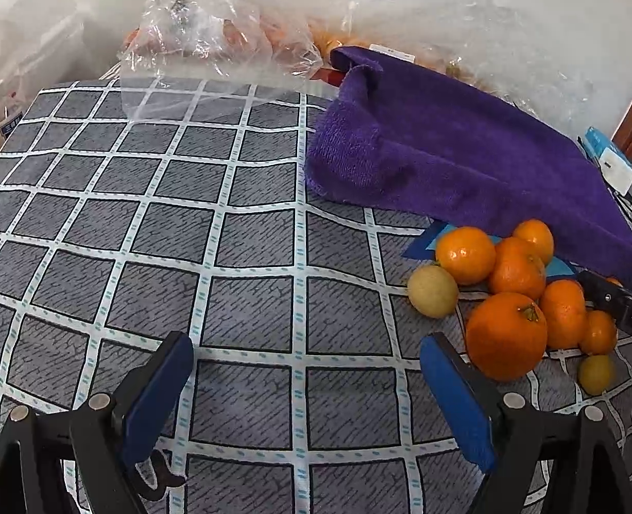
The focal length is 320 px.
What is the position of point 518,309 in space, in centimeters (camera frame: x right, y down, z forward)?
(8.9, 2.3, 11.7)

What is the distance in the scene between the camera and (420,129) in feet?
0.825

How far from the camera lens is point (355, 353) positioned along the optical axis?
12.4cm

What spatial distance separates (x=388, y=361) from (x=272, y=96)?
21.3cm

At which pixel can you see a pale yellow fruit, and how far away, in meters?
(432,291), 0.136 meters

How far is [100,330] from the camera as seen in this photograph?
105 millimetres

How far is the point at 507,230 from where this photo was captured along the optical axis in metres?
0.185

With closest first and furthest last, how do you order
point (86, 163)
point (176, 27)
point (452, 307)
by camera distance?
point (452, 307)
point (86, 163)
point (176, 27)

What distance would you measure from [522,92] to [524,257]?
13.39 inches

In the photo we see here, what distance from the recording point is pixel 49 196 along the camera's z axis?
0.447ft

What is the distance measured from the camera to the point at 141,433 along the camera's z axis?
0.063 meters

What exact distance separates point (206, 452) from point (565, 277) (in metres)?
0.254

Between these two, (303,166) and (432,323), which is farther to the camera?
(303,166)

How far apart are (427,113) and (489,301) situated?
0.225 meters

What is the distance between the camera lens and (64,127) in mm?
172

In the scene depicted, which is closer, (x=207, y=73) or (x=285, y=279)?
(x=285, y=279)

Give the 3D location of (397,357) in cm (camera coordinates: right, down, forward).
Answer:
(3.5, 4.3, 12.7)

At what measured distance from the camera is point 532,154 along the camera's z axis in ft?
0.987

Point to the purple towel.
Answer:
(457, 160)
